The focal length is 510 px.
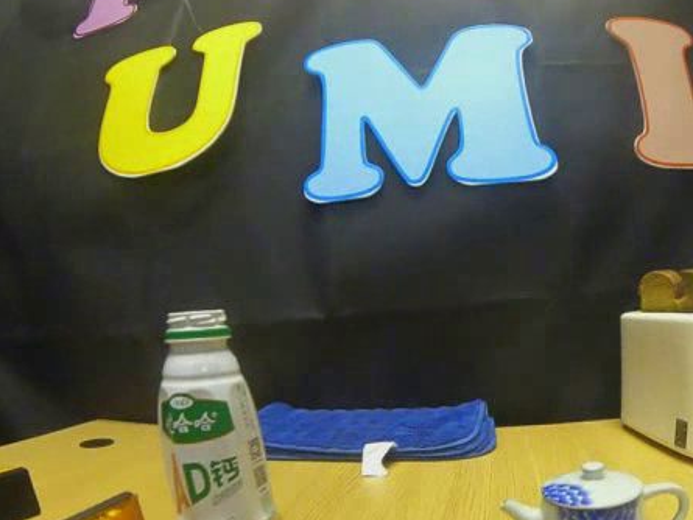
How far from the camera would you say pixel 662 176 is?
466 mm

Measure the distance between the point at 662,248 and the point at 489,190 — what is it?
0.207 meters

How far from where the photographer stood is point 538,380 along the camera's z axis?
0.498 metres

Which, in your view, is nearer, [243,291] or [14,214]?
[243,291]

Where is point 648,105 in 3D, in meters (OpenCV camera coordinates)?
(0.331, -0.215, 0.468)

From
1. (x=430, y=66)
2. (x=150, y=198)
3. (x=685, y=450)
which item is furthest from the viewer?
(x=150, y=198)

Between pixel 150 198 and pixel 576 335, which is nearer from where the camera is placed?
pixel 576 335

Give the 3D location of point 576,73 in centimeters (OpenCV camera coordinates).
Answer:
(24.7, -24.9, 48.4)

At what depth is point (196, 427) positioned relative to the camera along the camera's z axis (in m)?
0.215

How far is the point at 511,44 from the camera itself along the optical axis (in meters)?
0.499

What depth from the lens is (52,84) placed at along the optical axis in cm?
70.2

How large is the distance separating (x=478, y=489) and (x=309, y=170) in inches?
16.29

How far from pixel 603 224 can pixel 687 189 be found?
0.390 feet

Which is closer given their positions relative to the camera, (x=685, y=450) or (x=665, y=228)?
(x=685, y=450)

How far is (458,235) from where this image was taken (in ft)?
1.660

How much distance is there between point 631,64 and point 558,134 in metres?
0.146

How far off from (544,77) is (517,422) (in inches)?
17.55

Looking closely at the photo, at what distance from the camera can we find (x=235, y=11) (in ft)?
1.940

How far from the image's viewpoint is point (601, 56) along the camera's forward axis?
477 mm

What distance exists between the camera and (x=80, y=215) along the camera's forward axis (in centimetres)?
66.0

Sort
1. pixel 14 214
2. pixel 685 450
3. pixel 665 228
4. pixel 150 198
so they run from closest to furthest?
pixel 685 450 < pixel 665 228 < pixel 150 198 < pixel 14 214

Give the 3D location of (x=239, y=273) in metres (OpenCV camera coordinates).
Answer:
(-0.127, 0.015, 0.579)

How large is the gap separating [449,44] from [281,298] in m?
0.381
